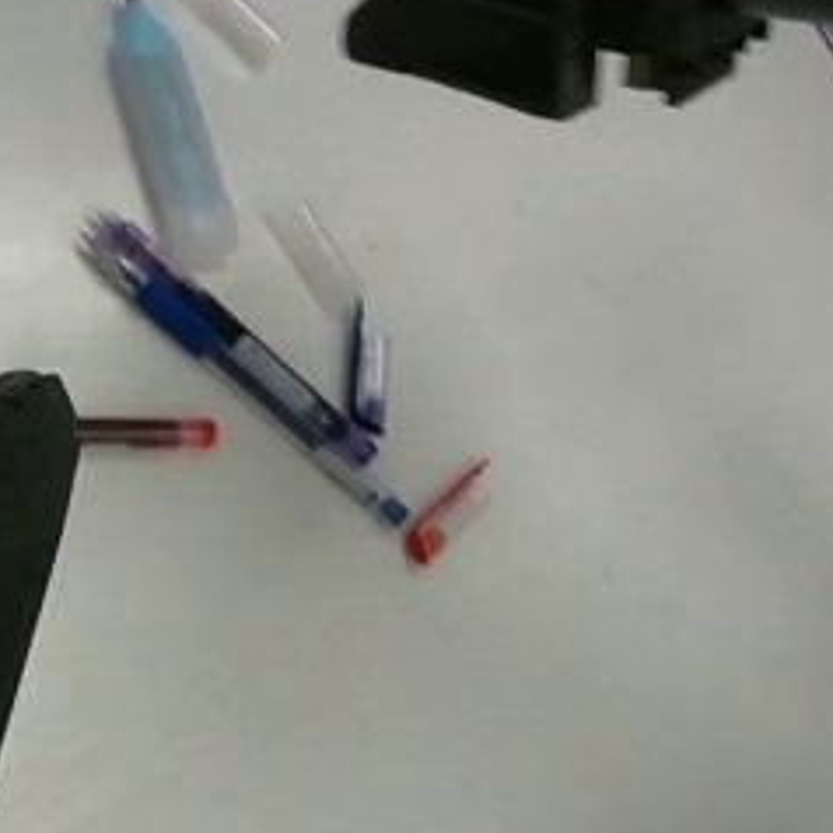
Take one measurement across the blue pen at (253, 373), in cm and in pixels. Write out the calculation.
Actual span ≈ 13.6 cm
Edges: (89, 227), (408, 511)
Span in the image = sqrt((408 - 89)^2 + (511 - 227)^2) = 427 px
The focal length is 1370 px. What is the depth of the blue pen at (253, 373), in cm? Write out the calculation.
Distance from the camera = focal length * actual span / span in the image = 1370 * 13.6 / 427 = 43.6 cm
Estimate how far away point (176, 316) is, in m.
0.427
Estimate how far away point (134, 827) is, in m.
0.354
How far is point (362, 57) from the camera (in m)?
0.368
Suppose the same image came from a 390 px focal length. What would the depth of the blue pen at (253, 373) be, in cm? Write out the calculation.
Distance from the camera = focal length * actual span / span in the image = 390 * 13.6 / 427 = 12.4 cm
